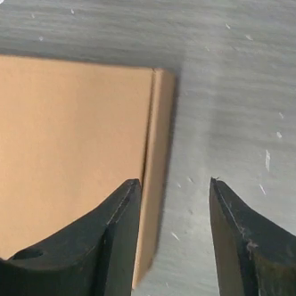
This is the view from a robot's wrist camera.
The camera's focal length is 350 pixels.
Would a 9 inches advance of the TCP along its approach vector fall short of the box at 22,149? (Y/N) N
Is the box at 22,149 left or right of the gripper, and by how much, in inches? left 5.1 inches
